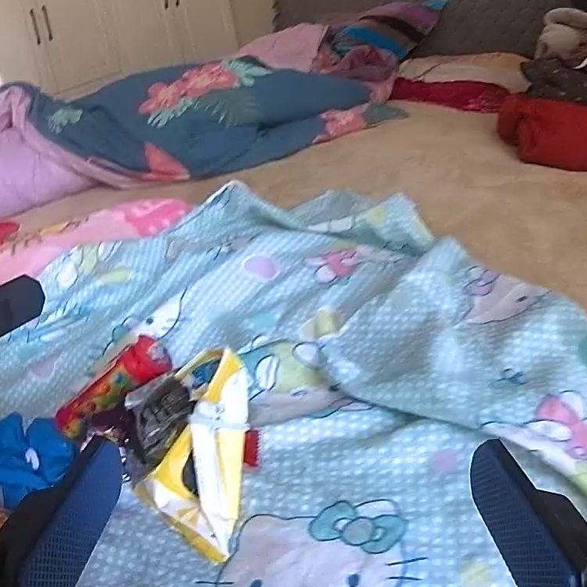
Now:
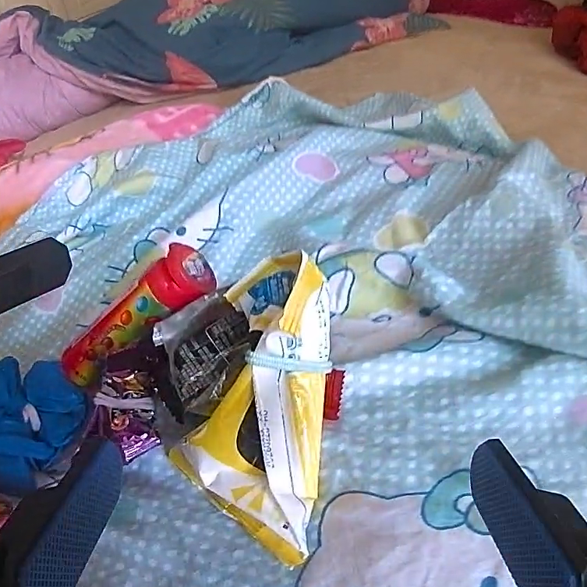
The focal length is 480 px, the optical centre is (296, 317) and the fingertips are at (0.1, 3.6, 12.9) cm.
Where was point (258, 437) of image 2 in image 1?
[195, 475]
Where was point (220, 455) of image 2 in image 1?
[169, 486]
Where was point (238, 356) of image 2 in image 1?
[184, 418]
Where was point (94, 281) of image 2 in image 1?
[80, 357]
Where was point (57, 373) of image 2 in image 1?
[52, 427]
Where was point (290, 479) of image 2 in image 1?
[217, 504]
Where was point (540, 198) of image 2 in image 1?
[437, 293]
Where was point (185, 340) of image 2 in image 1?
[148, 405]
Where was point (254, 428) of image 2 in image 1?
[192, 468]
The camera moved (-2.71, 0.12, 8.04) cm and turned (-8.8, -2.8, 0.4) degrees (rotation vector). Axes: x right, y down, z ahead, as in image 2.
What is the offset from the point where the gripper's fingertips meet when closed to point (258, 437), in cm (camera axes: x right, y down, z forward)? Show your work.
In image 1: (195, 475)
Lens distortion: too large to triangulate
Estimated depth ≈ 17.6 cm
Right of the camera = (x − centre x) × depth / focal length = (258 − 296) × 17.6 / 480 = -1.4 cm
Down from the camera = (y − centre y) × depth / focal length = (437 − 317) × 17.6 / 480 = 4.4 cm
From the fingertips = (right, down, depth) − fingertips = (-1.4, 4.4, 17.6) − (0.1, 3.6, 12.9) = (-1.5, 0.8, 4.7) cm
Between the fingers? no
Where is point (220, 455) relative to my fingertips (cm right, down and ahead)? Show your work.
In image 1: (169, 486)
Lens distortion: too large to triangulate
Estimated depth ≈ 17.5 cm
Right of the camera ≈ -2.9 cm
Down from the camera ≈ 5.2 cm
From the fingertips = (right, down, depth) − fingertips = (-2.9, 5.2, 17.5) − (0.1, 3.6, 12.9) = (-3.0, 1.6, 4.6) cm
Between the fingers? no
